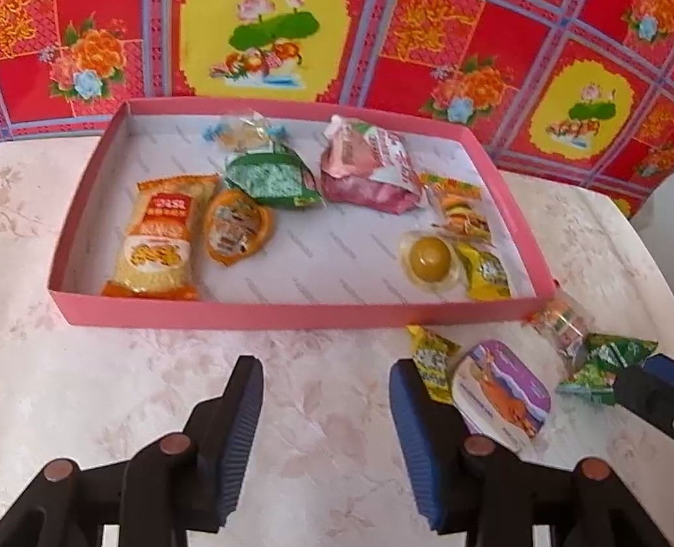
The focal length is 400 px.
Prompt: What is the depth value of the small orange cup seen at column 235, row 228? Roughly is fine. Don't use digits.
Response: Two hundred fourteen millimetres

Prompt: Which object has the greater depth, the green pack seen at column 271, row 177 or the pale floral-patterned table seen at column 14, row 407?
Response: The green pack

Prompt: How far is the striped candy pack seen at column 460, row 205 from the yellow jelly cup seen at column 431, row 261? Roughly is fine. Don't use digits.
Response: Fifty-five millimetres

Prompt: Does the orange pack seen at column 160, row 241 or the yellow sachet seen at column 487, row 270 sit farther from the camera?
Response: The yellow sachet

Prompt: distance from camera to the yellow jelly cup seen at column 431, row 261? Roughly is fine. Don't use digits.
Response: Two hundred thirty-six millimetres

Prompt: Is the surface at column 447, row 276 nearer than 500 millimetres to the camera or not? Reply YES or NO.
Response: YES

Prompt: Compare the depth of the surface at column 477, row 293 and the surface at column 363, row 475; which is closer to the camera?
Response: The surface at column 363, row 475

